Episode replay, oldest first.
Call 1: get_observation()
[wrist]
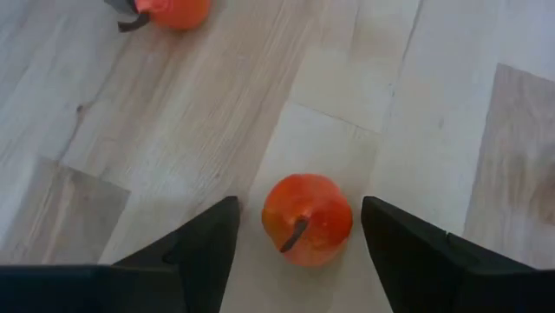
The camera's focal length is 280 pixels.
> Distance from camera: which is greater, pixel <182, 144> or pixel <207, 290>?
pixel <182, 144>
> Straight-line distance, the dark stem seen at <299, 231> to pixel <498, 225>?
9.2 centimetres
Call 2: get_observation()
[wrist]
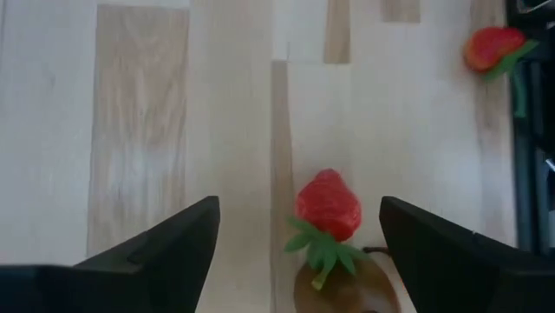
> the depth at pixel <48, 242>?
13.3 centimetres
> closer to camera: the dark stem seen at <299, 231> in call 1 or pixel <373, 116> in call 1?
the dark stem seen at <299, 231> in call 1
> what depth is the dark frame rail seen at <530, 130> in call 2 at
16.4 centimetres
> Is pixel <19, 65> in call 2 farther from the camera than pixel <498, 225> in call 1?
yes
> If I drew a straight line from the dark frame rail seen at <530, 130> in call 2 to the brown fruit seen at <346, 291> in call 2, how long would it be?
14.8 centimetres
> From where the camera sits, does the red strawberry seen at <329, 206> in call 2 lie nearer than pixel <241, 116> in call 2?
yes
